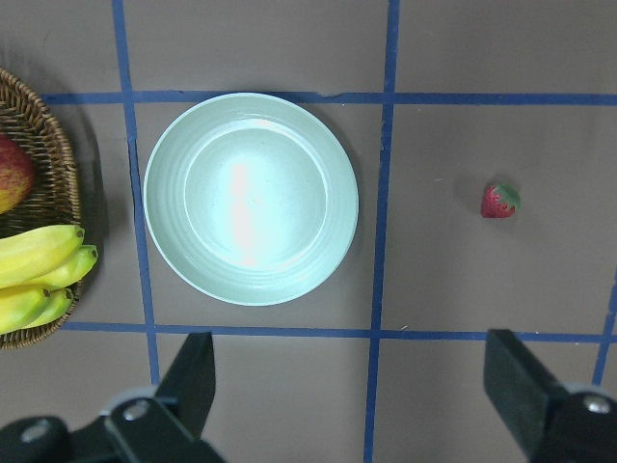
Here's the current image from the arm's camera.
The Euclidean distance from the gripper fingertips to the strawberry is 29cm.
Measured at the fingertips, my distance to the pale mint plate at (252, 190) is 29cm.
